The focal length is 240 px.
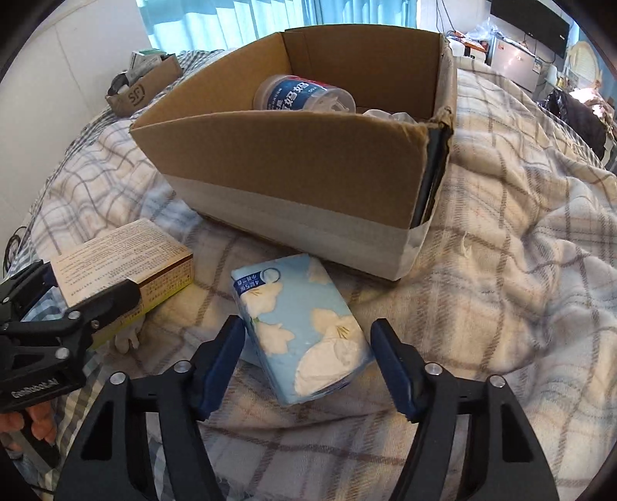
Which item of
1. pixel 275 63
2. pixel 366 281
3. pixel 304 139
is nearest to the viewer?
pixel 304 139

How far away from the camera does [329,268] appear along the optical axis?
0.152 m

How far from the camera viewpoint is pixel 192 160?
0.345 ft

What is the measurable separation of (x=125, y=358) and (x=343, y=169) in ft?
0.626

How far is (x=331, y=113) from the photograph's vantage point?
2.16 inches

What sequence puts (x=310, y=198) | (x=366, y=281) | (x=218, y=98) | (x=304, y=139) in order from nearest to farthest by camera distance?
(x=304, y=139)
(x=310, y=198)
(x=366, y=281)
(x=218, y=98)

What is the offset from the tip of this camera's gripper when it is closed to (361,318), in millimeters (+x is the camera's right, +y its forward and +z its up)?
(30, 3, 2)

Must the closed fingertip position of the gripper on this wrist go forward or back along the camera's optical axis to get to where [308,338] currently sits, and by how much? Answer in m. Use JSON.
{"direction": "back", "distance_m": 0.027}

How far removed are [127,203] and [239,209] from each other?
0.202 metres

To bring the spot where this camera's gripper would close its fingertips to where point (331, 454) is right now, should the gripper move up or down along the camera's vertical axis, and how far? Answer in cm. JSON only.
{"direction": "down", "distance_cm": 5.9}

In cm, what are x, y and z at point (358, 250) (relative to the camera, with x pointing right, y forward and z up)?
(2.3, 10.7, 0.4)

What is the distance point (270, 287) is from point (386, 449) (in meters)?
0.106

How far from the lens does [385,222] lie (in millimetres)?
81

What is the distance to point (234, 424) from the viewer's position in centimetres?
10.8

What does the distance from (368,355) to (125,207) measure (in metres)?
0.290

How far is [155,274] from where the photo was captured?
0.130 metres

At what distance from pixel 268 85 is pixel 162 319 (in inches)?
9.03

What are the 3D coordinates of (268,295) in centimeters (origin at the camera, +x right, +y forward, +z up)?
(-1.9, 11.3, -1.8)

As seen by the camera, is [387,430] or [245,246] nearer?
[387,430]

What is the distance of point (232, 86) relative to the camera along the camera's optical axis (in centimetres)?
17.0

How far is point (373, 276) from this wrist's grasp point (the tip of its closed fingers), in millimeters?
44

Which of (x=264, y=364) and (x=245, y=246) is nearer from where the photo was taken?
(x=264, y=364)

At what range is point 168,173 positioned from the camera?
0.442ft

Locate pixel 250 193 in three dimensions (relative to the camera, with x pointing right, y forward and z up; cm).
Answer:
(-2.7, 10.7, 3.1)

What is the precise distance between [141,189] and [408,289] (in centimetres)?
29.0

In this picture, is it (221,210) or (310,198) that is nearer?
(310,198)

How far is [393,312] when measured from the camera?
0.125 m
